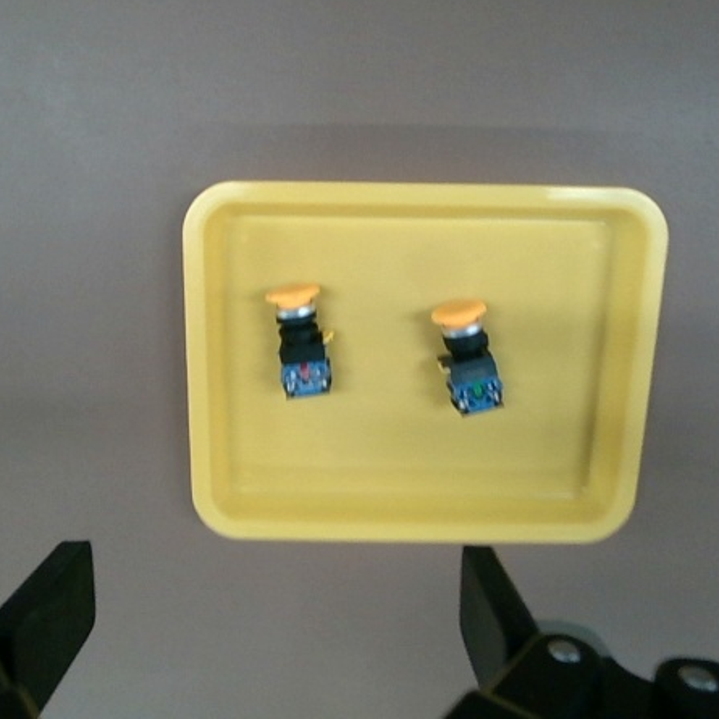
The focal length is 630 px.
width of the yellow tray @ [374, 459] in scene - 13.1 inches
